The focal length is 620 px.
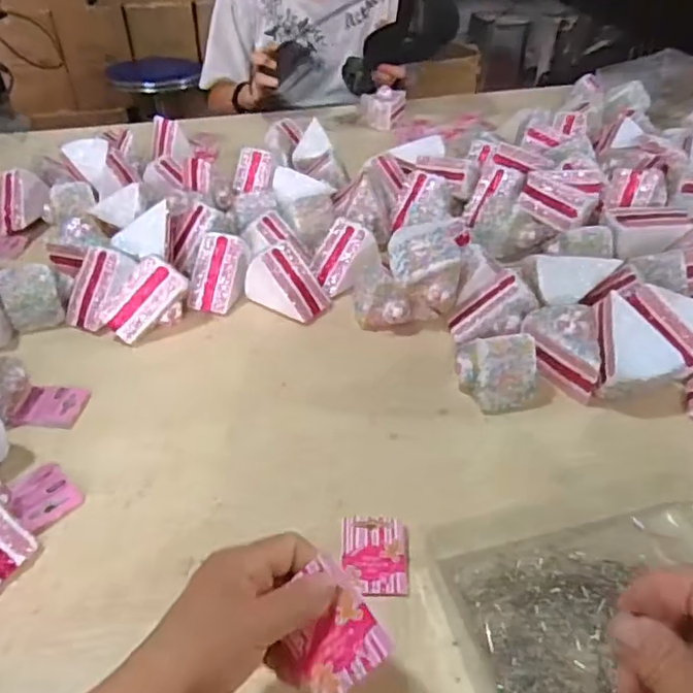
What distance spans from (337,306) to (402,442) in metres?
0.207

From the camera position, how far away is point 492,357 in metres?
0.544

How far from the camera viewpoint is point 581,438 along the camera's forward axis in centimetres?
53.9

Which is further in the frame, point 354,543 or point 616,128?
point 616,128

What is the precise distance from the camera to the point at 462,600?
420 millimetres

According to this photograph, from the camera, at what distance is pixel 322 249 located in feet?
2.334

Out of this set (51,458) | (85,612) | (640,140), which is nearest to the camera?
(85,612)

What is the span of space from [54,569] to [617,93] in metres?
1.117

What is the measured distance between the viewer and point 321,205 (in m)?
0.757

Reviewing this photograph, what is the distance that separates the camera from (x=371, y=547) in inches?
17.55

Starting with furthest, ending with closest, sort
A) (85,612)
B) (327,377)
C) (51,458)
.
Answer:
(327,377)
(51,458)
(85,612)

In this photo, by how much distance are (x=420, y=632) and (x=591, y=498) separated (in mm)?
183

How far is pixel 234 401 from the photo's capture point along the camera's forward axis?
1.875ft

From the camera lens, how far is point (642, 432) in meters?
0.548

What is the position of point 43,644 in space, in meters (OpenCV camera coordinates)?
(-0.192, 0.189, 0.391)

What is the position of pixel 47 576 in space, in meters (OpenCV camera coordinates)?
(-0.207, 0.160, 0.427)

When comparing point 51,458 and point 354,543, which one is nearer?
point 354,543

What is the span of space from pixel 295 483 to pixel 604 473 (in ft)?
0.841

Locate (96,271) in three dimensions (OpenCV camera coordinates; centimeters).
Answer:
(-26.0, -7.8, 64.2)

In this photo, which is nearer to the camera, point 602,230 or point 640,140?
point 602,230

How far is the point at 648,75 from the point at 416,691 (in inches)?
54.47

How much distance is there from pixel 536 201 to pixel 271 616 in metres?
0.650

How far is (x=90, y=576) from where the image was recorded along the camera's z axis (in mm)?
430
